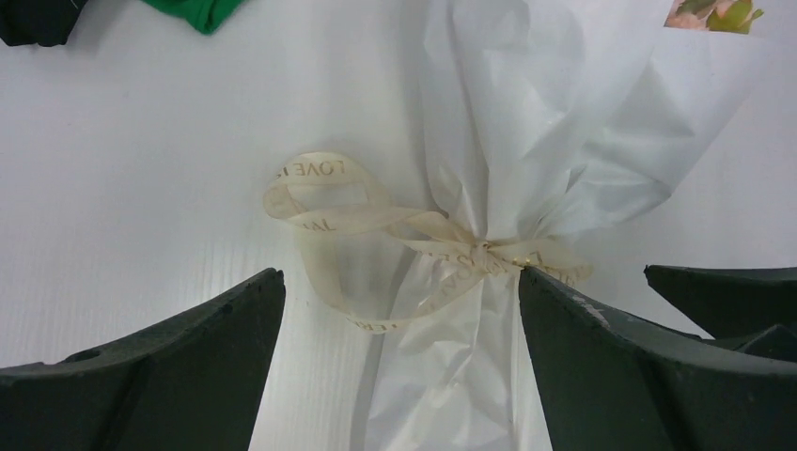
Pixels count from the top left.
Q1. For someone facing the lens head-on, which arm, left or right, would have to reach across their body to touch the green cloth at column 203, row 23?
A1. left

Q2. Is a small leftward camera yaw a good way to centre the white paper at column 582, row 99?
A2. no

Q3. If the camera image were mistakenly flipped horizontally, would the cream ribbon at column 320, row 169 appear to the right or left of the gripper?
A3. right

